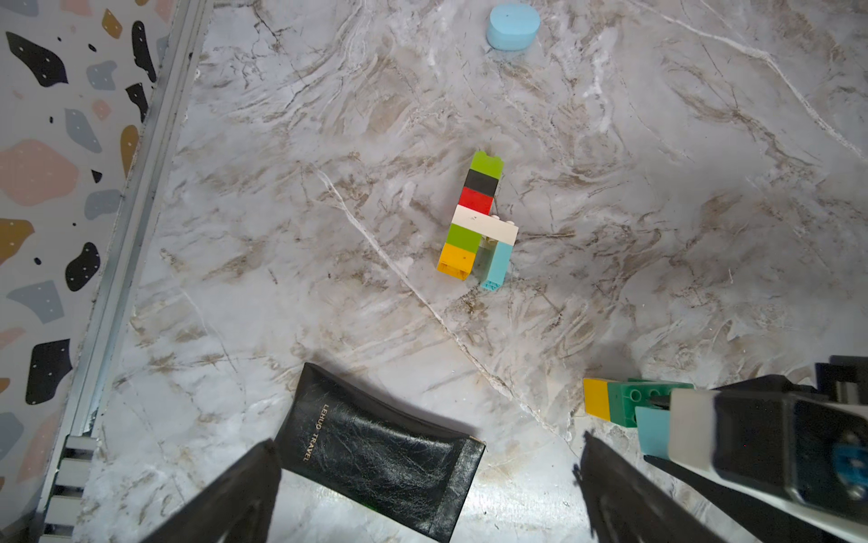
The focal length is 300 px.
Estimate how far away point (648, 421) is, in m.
0.22
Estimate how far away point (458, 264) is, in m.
0.29
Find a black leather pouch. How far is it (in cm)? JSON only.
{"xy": [375, 456], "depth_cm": 26.8}
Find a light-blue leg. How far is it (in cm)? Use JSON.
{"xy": [496, 261], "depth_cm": 29.5}
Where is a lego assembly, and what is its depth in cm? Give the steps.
Position in the image: (475, 217)
Endpoints: (455, 210), (517, 231)
Size in pixels = √((517 − 455)² + (231 − 210)²) = 65 px
True size ≈ 6.4 cm
Depth = focal length × true size ÷ size in pixels = 300 × 6.4 ÷ 65 = 29.5 cm
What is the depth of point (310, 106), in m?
0.35
